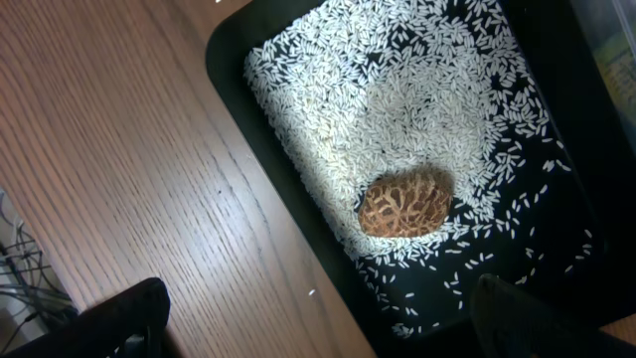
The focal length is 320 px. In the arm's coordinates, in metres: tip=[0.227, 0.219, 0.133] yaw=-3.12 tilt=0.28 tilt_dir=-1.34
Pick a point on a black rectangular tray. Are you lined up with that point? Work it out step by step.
Black rectangular tray: at (594, 296)
Going straight down, the gripper lands at: (330, 192)
Offset right in the picture ≈ 0.187 m
Offset up in the picture ≈ -0.067 m
Picture right, in the arm's axes = (cos(yaw), sin(yaw)) = (cos(-3.12), sin(-3.12)) = (-1.000, -0.022)
Picture up, in the arm's axes = (-sin(yaw), cos(yaw)) = (0.022, -1.000)
Move = offset right × picture right + offset up × picture up = 0.187 × (-1.000, -0.022) + (-0.067) × (0.022, -1.000) = (-0.188, 0.063) m
Goal = tip + move = (0.227, 0.219) + (-0.188, 0.063) = (0.039, 0.282) m
Distance to move = √((-0.188)² + 0.063²) = 0.198 m
Lined up (within 0.02 m)? 0.198 ≥ 0.02, so no
